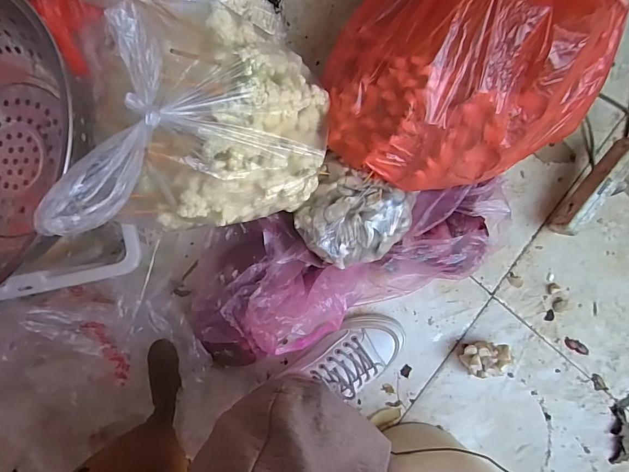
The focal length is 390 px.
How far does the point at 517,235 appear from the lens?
64.1 centimetres

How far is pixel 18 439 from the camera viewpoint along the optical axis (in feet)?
1.695

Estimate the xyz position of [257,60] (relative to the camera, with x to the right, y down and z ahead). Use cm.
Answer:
(-5.7, -17.4, 39.1)

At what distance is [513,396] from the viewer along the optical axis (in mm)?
627

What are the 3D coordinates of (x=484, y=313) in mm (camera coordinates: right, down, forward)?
(278, 126, 637)

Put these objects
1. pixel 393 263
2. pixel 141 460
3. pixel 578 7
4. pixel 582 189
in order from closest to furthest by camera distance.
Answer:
pixel 578 7 → pixel 141 460 → pixel 393 263 → pixel 582 189

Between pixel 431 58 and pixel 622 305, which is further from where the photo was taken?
pixel 622 305

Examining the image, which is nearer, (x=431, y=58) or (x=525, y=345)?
(x=431, y=58)

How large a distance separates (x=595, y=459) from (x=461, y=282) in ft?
1.201

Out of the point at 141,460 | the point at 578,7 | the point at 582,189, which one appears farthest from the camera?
the point at 582,189

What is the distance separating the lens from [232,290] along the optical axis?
0.512m

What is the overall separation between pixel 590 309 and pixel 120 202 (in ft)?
2.324

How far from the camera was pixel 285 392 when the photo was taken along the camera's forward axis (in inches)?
12.63

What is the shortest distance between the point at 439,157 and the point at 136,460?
476 millimetres

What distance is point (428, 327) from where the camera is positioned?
0.625 metres

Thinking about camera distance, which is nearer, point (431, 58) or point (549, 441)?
point (431, 58)

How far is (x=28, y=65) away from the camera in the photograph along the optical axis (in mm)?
469

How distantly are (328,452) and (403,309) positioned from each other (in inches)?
14.67

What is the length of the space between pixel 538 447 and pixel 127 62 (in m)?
0.770

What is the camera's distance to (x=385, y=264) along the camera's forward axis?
54.4 cm

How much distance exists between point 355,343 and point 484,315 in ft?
0.759

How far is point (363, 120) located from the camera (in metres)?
0.453

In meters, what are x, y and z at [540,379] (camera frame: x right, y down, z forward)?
(0.366, 0.233, 0.631)
